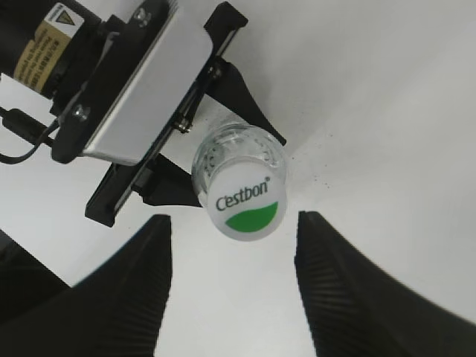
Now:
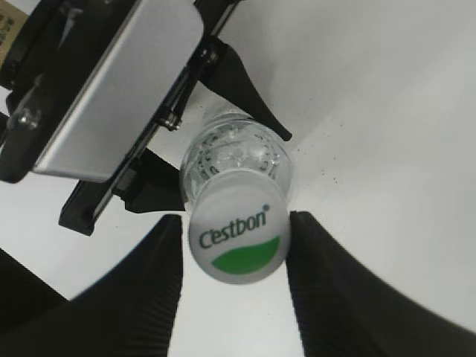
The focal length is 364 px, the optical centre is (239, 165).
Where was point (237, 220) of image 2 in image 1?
[245, 188]
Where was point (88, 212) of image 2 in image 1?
[110, 206]
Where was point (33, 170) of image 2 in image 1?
[82, 152]
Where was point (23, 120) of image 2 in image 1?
[77, 113]
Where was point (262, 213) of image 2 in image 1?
[265, 183]
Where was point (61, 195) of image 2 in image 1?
[79, 200]
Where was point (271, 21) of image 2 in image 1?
[267, 45]
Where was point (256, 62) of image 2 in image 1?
[255, 80]
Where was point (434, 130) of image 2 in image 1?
[414, 139]
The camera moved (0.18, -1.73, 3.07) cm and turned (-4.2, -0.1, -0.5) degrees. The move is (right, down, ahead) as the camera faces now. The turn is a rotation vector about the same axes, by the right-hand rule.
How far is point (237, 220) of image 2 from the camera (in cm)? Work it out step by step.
Match in image 1: (245, 188)
Lens distortion: small
With the camera's turn undone = (245, 188) rotated by (4.2, 0.1, 0.5) degrees = (246, 161)
Disparity in y = 161 − 220 = -59 px
Pixels from centre = 161 − 165 = -4 px
Depth = (focal length × move down − pixels from centre × move ahead) ÷ disparity = (364 × (-1.73) − (-4) × 3.07) ÷ (-59) = (-629.72 − (-12.28)) ÷ (-59) = -617.44 ÷ (-59) = 10.5 cm
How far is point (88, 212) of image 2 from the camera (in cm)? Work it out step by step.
Match in image 1: (110, 206)
Lens distortion: small
With the camera's turn undone = (110, 206) rotated by (4.2, 0.1, 0.5) degrees = (111, 178)
Disparity in y = 178 − 212 = -34 px
Pixels from centre = 178 − 165 = 13 px
Depth = (focal length × move down − pixels from centre × move ahead) ÷ disparity = (364 × (-1.73) − 13 × 3.07) ÷ (-34) = (-629.72 − 39.91) ÷ (-34) = -669.63 ÷ (-34) = 19.7 cm
